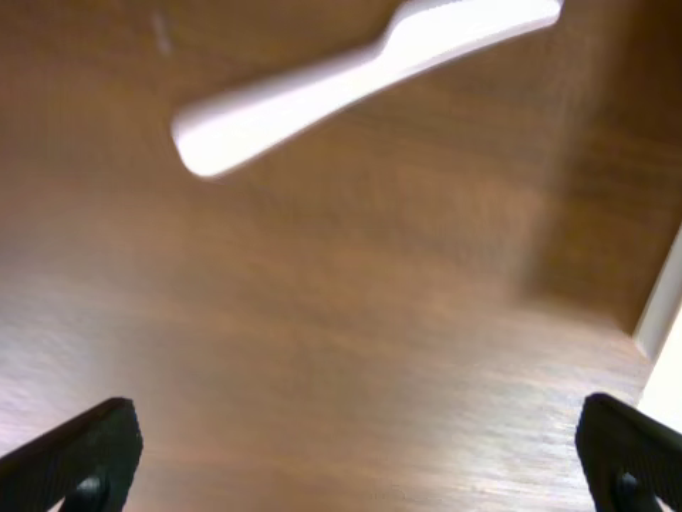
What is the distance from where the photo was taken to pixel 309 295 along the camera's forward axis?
0.221 meters

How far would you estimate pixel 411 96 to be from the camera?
0.201 m

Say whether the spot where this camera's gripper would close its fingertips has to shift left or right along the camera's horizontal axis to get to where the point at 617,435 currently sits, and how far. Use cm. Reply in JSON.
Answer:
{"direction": "right", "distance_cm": 4.6}

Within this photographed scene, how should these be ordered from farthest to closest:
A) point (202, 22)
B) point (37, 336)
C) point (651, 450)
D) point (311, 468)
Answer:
point (311, 468) → point (37, 336) → point (202, 22) → point (651, 450)

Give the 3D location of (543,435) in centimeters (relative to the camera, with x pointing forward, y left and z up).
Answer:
(24.7, -11.1, -9.9)

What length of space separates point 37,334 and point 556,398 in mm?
261

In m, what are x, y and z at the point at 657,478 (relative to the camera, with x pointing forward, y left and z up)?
(0.069, -0.050, -0.035)

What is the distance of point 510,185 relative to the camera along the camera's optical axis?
0.698 feet

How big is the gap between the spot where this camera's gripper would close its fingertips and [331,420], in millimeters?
152

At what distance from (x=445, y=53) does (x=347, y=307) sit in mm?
123

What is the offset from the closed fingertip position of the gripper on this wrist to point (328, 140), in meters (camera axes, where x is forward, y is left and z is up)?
(0.109, 0.009, 0.085)

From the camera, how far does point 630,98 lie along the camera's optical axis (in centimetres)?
20.5

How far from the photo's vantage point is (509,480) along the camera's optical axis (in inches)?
9.95

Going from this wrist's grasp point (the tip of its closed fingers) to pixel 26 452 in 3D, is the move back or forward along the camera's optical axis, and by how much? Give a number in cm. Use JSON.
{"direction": "back", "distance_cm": 2.5}

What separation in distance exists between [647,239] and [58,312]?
0.285 m

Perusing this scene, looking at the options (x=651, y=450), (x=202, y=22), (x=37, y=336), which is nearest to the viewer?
(x=651, y=450)

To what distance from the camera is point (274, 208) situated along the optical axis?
21.1cm

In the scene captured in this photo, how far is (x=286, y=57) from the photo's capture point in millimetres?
196

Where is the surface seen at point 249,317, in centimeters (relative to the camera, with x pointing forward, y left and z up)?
(22.3, 4.3, -2.9)

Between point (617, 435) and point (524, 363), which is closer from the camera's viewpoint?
point (617, 435)

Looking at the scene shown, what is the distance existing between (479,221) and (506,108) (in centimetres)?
5.2

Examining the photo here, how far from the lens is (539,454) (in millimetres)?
249

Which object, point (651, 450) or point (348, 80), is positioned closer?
point (651, 450)

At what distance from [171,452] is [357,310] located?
4.77 inches

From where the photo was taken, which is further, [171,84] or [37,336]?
[37,336]

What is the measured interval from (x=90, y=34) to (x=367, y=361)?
0.188 meters

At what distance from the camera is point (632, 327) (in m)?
0.233
